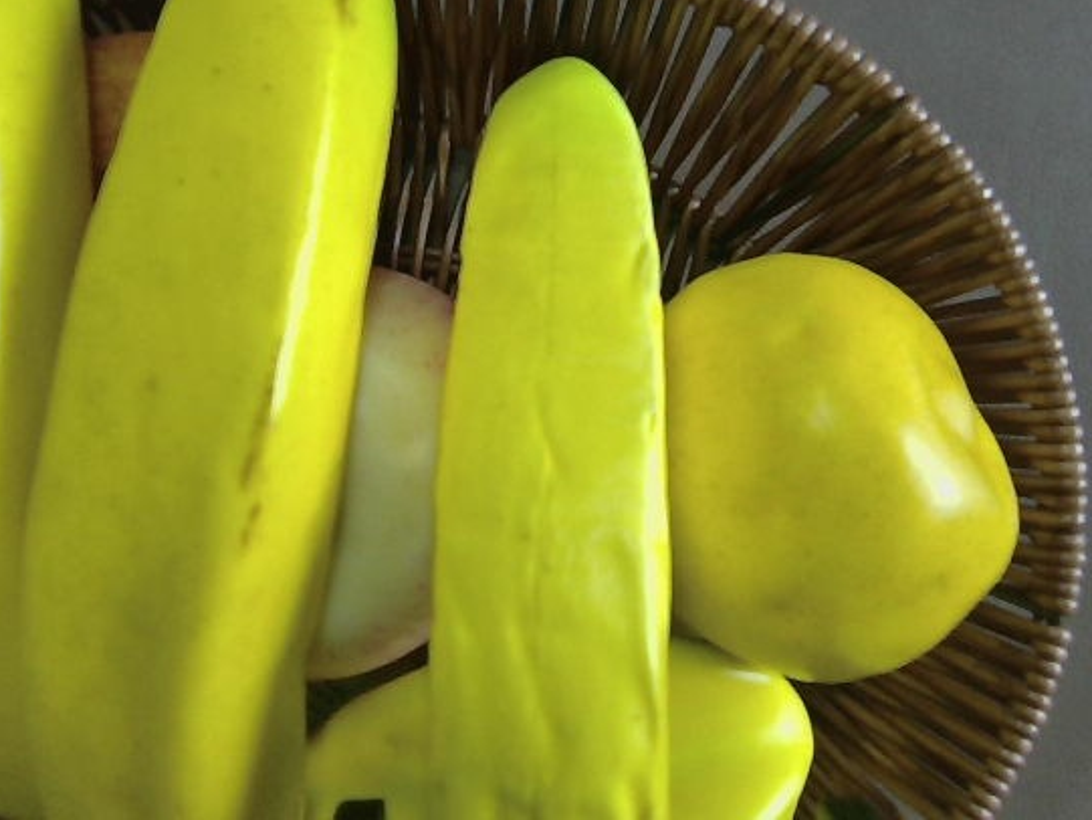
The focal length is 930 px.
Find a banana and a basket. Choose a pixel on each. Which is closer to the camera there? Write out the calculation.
Banana: at (208, 356), depth ≈ 12.6 cm
Basket: at (786, 142), depth ≈ 19.3 cm
Depths: 12.6 < 19.3
Closer to the camera: banana
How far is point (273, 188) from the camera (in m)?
0.130
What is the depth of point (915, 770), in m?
0.195
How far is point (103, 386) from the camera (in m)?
0.128
